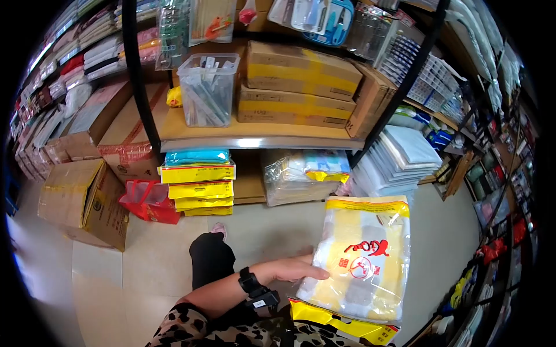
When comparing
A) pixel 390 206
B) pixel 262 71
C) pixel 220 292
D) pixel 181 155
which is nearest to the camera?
pixel 220 292

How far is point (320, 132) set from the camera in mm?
754

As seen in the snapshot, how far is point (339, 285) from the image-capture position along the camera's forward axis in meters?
0.28

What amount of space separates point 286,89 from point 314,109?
15.1 centimetres

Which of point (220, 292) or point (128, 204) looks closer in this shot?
point (220, 292)

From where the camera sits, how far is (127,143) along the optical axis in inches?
23.28

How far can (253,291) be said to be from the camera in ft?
0.98

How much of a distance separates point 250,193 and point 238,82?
62.1 cm

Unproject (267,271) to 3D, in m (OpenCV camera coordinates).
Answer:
(-0.016, 0.177, 0.304)

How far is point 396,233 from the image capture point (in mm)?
338

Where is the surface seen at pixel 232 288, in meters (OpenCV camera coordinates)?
(-0.082, 0.208, 0.283)

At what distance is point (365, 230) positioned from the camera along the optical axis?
343 mm

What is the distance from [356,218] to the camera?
385mm

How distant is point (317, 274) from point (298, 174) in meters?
0.55

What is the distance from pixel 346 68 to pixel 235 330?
0.81m

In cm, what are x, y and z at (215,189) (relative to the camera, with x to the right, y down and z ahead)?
(-25.0, 4.7, 70.5)

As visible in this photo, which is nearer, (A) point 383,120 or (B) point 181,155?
(B) point 181,155

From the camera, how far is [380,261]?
28.2cm

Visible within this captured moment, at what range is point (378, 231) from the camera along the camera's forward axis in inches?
13.37

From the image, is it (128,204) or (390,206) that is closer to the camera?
(390,206)

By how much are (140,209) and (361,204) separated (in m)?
0.88

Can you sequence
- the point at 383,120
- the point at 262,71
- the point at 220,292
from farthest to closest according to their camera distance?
the point at 383,120
the point at 262,71
the point at 220,292

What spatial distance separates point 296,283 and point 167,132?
0.69 metres
